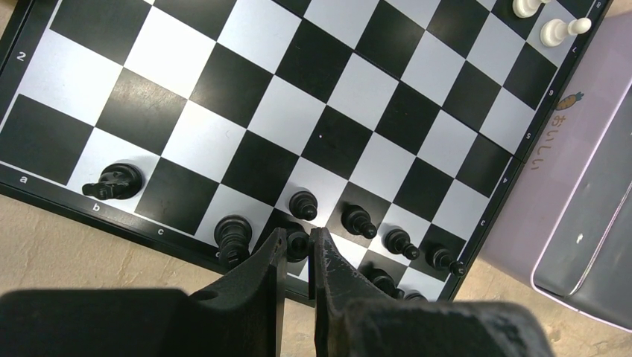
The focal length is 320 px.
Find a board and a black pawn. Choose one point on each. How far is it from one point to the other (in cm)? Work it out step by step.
Board: pixel (372, 103), depth ≈ 18.0 cm
Black pawn: pixel (356, 219), depth ≈ 18.4 cm
Offset in the image plane ≈ 6.6 cm
Depth offset = 18.4 − 18.0 = 0.4 cm
Distance = √(offset in the image plane² + depth offset²) = √(6.6² + 0.4²) = 6.6 cm
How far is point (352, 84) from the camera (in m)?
0.17
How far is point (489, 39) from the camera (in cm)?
19.1
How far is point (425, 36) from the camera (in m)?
0.18
